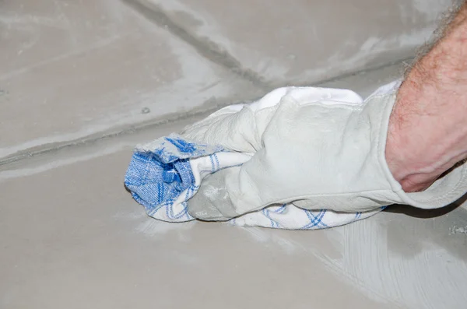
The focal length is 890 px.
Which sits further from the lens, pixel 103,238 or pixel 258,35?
Pixel 258,35 is further.

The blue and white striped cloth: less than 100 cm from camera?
Yes.

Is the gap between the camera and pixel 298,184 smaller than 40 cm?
No.

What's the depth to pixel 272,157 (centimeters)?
It's roughly 70.1 cm from the lens.

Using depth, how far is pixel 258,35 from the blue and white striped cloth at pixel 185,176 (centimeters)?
It comes to 26.3 cm.

